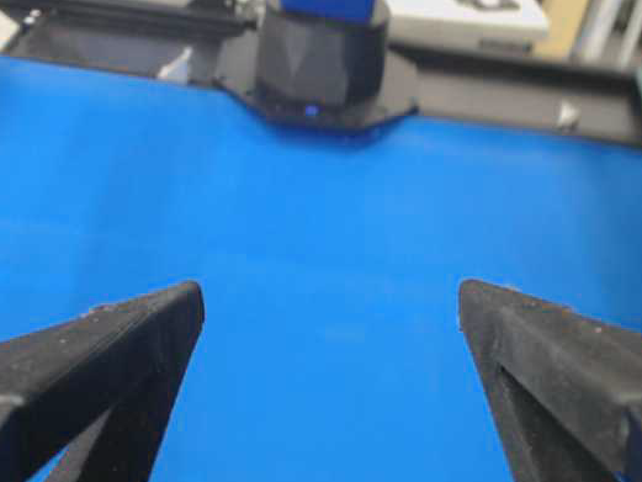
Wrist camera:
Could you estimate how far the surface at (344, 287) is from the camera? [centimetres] Roughly 58.4cm.
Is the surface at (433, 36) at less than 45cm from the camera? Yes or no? No.
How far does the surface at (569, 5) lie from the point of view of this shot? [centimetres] Approximately 222.2cm.
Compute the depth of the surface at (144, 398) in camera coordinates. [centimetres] Its depth is about 13.3cm.
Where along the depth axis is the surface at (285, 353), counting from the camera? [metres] The camera is 0.525m from the surface at (285, 353).
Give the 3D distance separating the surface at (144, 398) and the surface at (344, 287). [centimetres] Estimated: 45.4cm.
